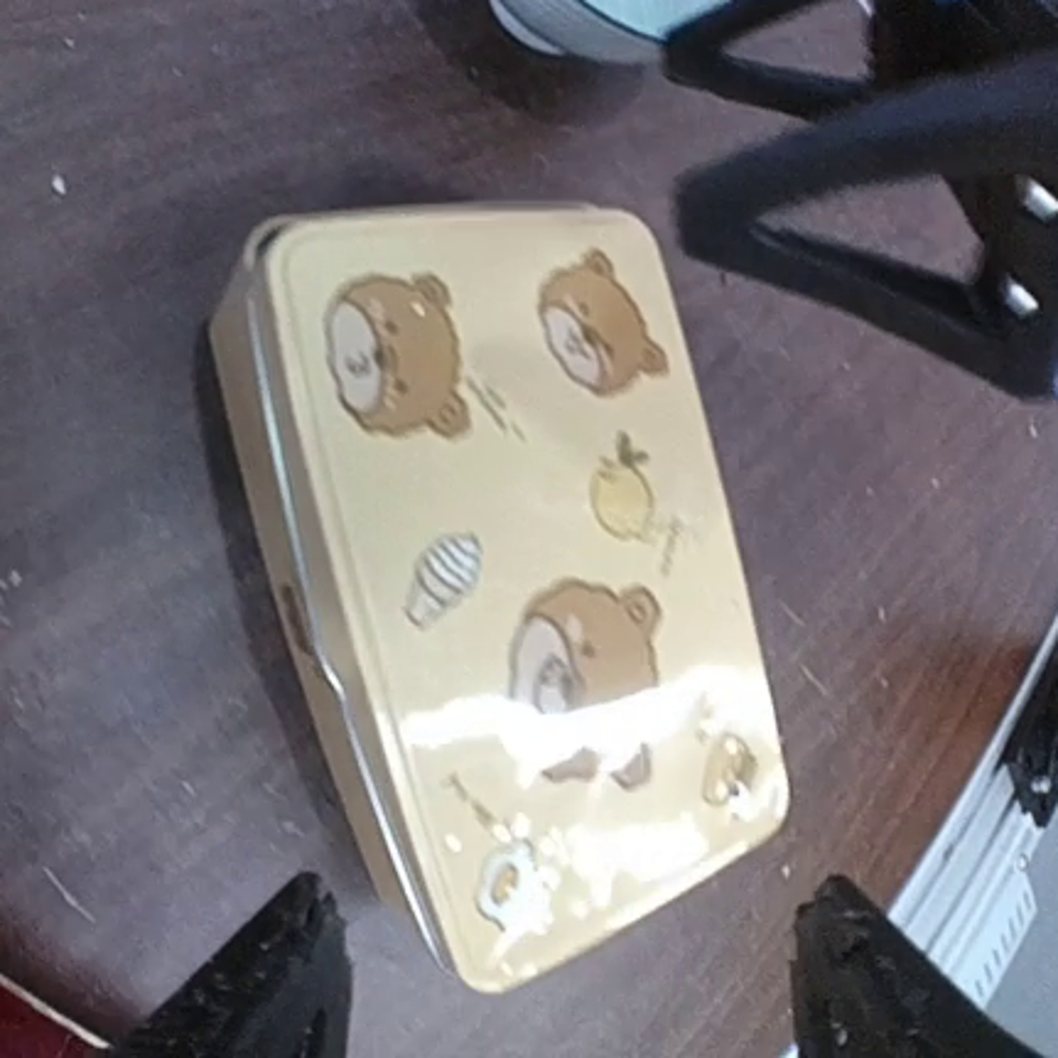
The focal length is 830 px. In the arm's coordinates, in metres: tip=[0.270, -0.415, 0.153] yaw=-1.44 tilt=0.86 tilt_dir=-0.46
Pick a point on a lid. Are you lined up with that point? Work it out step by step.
Lid: pixel (551, 659)
Spot straight below the gripper: (290, 794)
Offset right in the picture ≈ 0.052 m
Offset up in the picture ≈ 0.040 m
Picture right, in the arm's axes = (cos(yaw), sin(yaw)) = (cos(-1.44), sin(-1.44)) = (0.130, -0.991)
Picture up, in the arm's axes = (-sin(yaw), cos(yaw)) = (0.991, 0.130)
Move = offset right * picture right + offset up * picture up = 0.052 * (0.130, -0.991) + 0.040 * (0.991, 0.130) = (0.046, -0.046) m
Goal = tip + move = (0.270, -0.415) + (0.046, -0.046) = (0.316, -0.461) m
Length of the move = sqrt(0.046^2 + (-0.046)^2) = 0.065 m
Lined up (within 0.02 m)? 0.065 >= 0.02, so no
